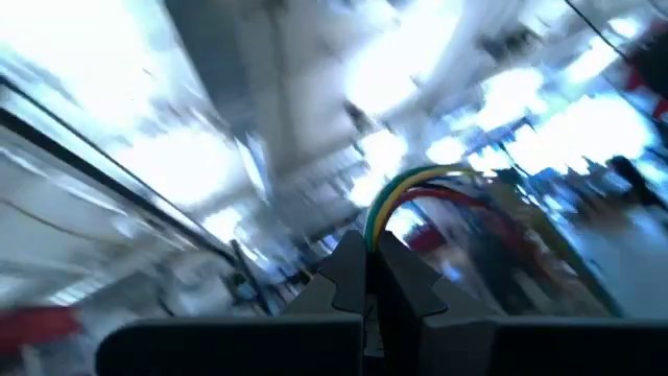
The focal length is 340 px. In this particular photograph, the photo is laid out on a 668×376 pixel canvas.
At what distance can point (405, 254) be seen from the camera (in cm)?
8.6

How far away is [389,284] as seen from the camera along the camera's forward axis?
0.077 meters

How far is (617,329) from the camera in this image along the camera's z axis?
0.034 metres

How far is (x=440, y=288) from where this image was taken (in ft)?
0.221

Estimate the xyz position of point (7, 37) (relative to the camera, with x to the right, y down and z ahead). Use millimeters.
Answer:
(-1384, -635, 1395)

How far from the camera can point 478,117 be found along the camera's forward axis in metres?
3.576

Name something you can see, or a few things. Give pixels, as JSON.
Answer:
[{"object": "wires", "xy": [418, 188]}]

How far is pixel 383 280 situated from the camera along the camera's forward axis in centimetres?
8.3

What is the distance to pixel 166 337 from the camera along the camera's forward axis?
0.112 feet

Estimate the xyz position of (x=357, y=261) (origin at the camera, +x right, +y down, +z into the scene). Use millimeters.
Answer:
(5, 17, 81)

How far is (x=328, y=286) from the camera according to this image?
0.068m

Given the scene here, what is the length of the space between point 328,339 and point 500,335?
18 millimetres

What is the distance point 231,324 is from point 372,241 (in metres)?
0.063
